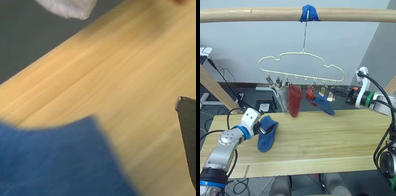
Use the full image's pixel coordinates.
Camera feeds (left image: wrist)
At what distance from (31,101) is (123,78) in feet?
0.265

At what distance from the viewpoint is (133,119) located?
0.777 ft

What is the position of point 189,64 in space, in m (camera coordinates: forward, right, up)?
(0.265, 0.079, 0.029)

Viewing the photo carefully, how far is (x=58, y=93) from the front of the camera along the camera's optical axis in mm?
246

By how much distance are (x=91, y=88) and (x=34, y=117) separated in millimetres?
55

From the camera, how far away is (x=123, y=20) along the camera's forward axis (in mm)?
291

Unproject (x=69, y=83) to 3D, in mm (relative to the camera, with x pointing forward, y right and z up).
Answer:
(252, -25, 12)

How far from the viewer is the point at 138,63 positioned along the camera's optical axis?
0.869 feet

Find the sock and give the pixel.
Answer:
(43, 159)

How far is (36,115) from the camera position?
23.1 centimetres

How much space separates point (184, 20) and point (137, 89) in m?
0.092

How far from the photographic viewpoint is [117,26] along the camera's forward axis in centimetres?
28.8

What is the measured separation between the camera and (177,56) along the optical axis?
0.882 feet

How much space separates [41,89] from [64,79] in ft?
0.073

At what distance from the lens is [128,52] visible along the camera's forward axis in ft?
0.890
